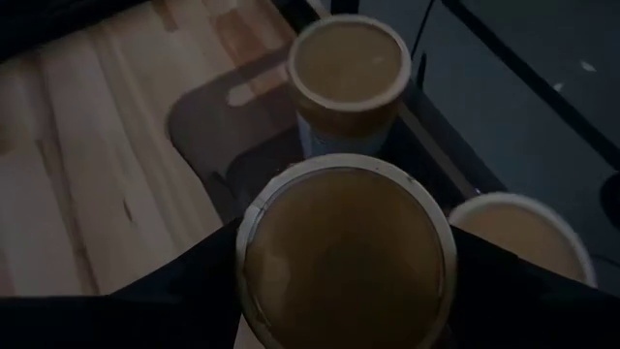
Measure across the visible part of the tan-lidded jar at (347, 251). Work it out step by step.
Physical size: about 5.8 cm
Endpoints: (236, 251), (455, 251)
Size in pixels = 455 - 236 = 219 px
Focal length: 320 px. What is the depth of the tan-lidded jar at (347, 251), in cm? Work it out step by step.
Distance from the camera = focal length * physical size / size in pixels = 320 * 5.8 / 219 = 8.5 cm
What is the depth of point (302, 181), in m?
0.085
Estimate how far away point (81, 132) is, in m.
0.279
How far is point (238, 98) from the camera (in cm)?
28.4
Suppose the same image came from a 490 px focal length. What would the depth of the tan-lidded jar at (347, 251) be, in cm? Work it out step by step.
Distance from the camera = focal length * physical size / size in pixels = 490 * 5.8 / 219 = 13.0 cm
